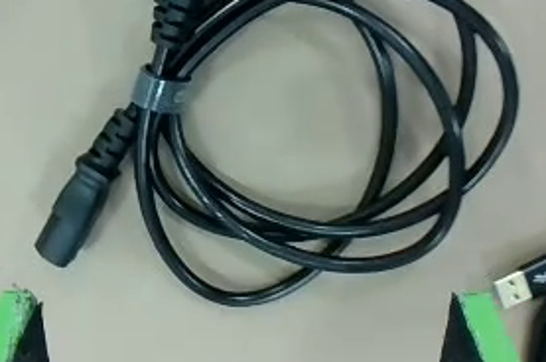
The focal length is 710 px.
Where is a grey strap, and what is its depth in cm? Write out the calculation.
Position in the image: (158, 95)
Edges: (134, 85), (185, 101)
Apparent size = √((185 - 134)² + (101 - 85)²) = 53 px
Physical size ≈ 1.9 cm
Depth = focal length × physical size / apparent size = 710 × 1.9 / 53 = 25.5 cm
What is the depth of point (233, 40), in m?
0.269
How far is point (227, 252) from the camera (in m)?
0.281
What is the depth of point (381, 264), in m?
0.248
